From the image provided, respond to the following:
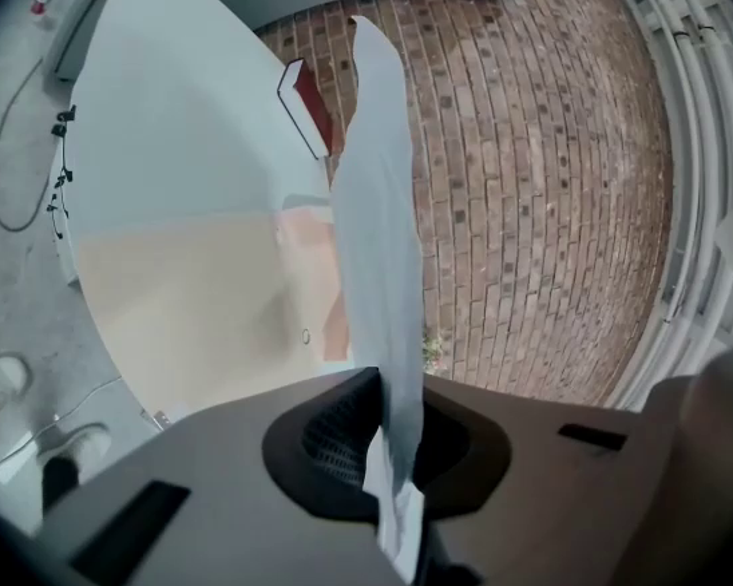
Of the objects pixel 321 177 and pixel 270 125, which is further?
pixel 321 177

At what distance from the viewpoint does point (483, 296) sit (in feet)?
2.410

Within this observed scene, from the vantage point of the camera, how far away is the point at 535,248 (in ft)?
2.043

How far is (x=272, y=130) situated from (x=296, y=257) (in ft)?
0.866

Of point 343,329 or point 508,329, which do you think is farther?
point 508,329

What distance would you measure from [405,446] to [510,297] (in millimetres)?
854

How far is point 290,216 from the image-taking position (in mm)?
375

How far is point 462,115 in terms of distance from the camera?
471 mm

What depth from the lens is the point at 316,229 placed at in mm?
499

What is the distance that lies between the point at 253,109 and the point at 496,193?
727 millimetres

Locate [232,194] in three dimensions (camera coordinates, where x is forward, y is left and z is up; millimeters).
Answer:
(231, 186, 130)

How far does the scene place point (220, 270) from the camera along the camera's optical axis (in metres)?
0.216

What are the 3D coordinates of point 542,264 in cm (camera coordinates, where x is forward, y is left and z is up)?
(64.5, -70.3, 10.0)

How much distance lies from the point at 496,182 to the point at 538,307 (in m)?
0.570

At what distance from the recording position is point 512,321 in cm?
77.0

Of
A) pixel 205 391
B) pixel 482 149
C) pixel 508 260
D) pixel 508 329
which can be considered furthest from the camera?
pixel 508 329

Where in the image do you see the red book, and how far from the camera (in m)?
[308,111], 0.363 m

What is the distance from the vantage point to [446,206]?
61.2 centimetres
